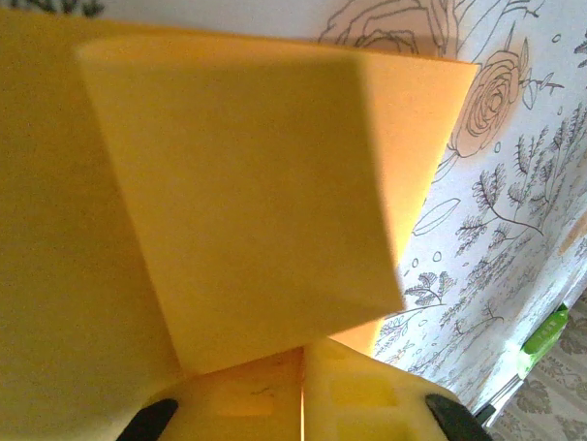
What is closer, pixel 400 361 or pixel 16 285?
pixel 16 285

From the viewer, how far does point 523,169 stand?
0.424 feet

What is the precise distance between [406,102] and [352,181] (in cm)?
1.7

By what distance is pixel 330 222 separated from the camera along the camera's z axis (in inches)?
2.83

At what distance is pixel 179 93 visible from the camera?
46 millimetres

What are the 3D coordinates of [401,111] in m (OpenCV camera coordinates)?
(0.020, -0.020, 0.069)

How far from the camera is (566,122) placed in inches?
5.24

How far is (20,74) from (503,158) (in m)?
0.119

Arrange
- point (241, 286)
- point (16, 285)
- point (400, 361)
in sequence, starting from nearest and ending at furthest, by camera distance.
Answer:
point (16, 285) → point (241, 286) → point (400, 361)

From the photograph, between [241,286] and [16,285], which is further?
[241,286]

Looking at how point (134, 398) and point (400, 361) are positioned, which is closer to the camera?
point (134, 398)

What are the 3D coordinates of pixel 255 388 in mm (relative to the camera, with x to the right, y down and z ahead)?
(-7, 30, 68)

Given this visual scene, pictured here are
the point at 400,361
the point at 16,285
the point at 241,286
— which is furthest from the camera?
the point at 400,361

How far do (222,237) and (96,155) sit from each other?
23 millimetres

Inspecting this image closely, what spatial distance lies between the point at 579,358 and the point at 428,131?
2.353 feet

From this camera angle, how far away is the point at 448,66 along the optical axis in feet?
0.233

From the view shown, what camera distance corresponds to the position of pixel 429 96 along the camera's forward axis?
7.2 cm

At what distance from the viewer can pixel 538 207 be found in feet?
0.545

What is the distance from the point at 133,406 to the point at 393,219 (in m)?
0.066

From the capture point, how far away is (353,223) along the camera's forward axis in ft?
0.249

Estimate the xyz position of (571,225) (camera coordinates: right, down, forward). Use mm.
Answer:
(176, 3, 236)

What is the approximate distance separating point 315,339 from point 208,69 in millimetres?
58

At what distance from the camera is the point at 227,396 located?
6.5 cm
